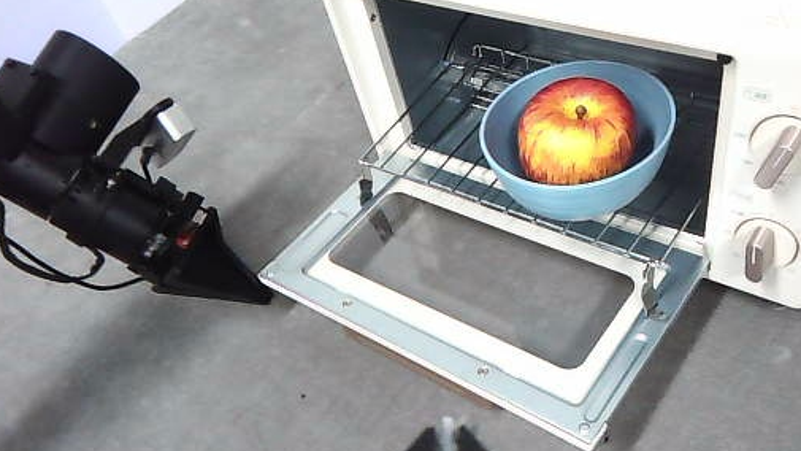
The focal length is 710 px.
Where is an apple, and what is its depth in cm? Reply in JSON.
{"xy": [579, 124], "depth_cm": 42.9}
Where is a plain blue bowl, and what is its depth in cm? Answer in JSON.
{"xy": [582, 200], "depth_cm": 42.4}
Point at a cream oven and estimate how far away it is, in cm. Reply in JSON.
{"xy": [790, 45], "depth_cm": 34.4}
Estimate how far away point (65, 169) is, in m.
0.472
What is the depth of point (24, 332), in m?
0.626
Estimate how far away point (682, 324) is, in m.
0.506
